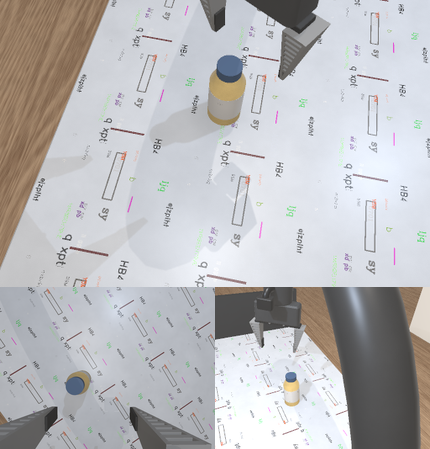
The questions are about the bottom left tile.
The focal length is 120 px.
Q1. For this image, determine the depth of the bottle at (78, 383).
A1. 195 mm.

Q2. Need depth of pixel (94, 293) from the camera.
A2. 291 mm.

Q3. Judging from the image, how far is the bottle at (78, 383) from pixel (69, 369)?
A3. 108 mm.

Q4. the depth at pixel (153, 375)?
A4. 310 mm.

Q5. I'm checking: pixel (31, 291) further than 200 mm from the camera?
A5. Yes.

